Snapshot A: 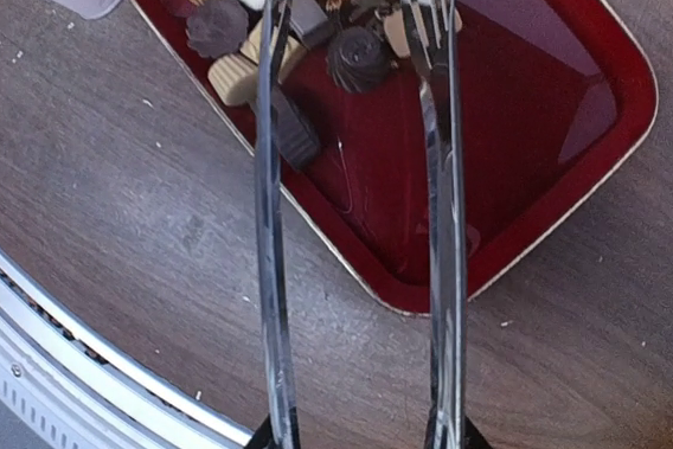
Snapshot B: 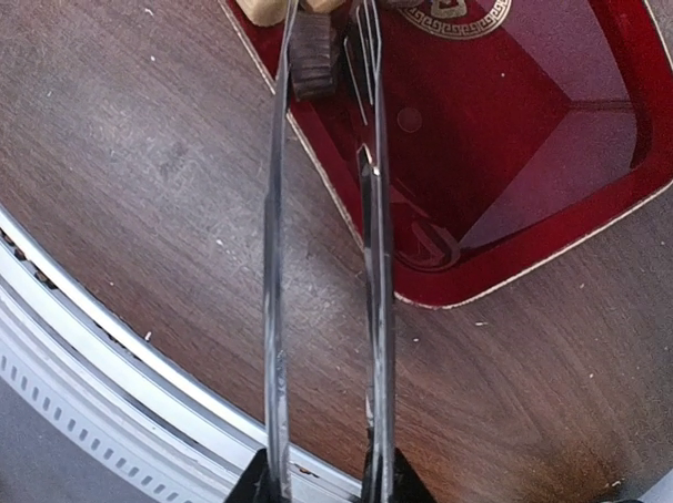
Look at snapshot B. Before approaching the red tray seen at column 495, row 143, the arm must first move 6.9 cm right and 7.6 cm up.
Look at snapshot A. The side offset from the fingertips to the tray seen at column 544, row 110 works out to 8.3 cm right.
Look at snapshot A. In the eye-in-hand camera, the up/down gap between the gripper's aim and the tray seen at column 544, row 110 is 6.3 cm up.
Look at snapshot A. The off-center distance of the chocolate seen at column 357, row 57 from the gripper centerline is 0.3 cm left.
